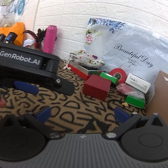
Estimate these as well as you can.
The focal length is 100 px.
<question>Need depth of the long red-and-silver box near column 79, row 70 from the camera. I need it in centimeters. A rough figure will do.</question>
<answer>approx. 37 centimeters</answer>
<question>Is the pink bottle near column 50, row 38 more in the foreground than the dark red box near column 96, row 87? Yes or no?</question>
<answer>no</answer>
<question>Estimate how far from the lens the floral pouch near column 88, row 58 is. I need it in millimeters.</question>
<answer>approx. 373 millimeters</answer>
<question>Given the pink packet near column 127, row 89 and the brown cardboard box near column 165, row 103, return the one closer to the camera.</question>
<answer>the brown cardboard box</answer>
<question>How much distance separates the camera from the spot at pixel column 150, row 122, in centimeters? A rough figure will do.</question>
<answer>approx. 6 centimeters</answer>
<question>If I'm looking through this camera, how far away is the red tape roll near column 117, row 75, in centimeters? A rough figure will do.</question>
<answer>approx. 37 centimeters</answer>
